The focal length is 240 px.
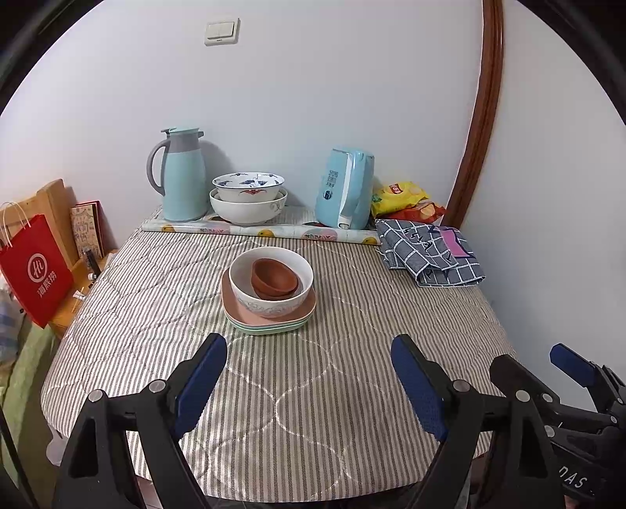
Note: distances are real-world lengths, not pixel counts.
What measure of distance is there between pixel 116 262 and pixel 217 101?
0.481 meters

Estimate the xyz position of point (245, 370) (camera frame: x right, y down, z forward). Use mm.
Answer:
(-85, 131, 295)

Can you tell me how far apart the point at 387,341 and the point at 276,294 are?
0.634ft

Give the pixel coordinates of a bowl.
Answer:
(271, 287)

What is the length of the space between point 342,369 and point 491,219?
2.143 feet

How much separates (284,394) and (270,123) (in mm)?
626

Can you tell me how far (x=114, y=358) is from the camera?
257 mm

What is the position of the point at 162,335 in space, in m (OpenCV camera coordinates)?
(-0.226, 0.098, 0.313)

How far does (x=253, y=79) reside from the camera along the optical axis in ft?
1.540

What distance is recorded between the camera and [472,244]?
0.677 metres

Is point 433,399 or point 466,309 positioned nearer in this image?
point 433,399

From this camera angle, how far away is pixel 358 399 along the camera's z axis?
11.18 inches

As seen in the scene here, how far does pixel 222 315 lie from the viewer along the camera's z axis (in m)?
0.362

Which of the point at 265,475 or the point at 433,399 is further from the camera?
the point at 265,475

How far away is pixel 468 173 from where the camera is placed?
62.9 centimetres

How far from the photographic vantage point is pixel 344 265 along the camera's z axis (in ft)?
1.657

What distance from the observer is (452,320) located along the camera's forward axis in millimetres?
413
